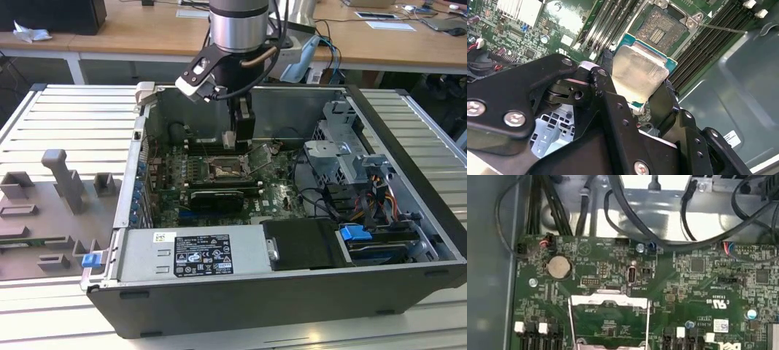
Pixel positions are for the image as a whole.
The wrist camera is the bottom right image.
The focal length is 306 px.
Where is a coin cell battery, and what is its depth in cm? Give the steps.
Position in the image: (558, 266)
Opposite edges: (550, 258), (568, 275)
Apparent size = sqrt((568 - 550)^2 + (275 - 258)^2) = 25 px
Real size ≈ 2.2 cm
Depth = focal length * real size / apparent size = 306 * 2.2 / 25 = 26.9 cm
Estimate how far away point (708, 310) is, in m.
0.269
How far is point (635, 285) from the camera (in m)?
0.271
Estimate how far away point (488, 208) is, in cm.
22.3
